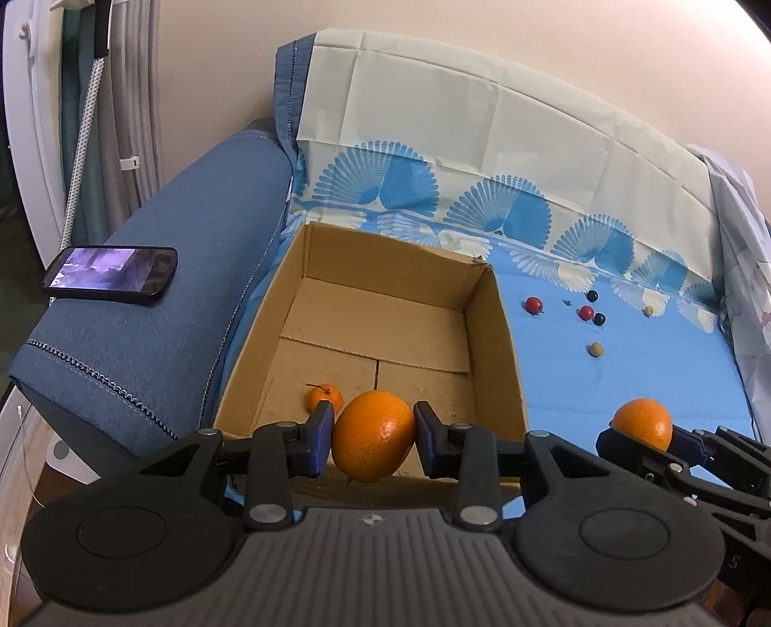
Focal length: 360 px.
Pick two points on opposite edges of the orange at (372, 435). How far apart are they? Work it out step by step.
Real size ≈ 3.7 cm
Opposite edges: (345, 474), (400, 397)
Size in the image = √((400 - 345)² + (474 - 397)²) = 95 px
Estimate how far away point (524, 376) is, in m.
0.535
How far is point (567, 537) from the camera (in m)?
0.048
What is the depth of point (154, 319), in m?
0.296
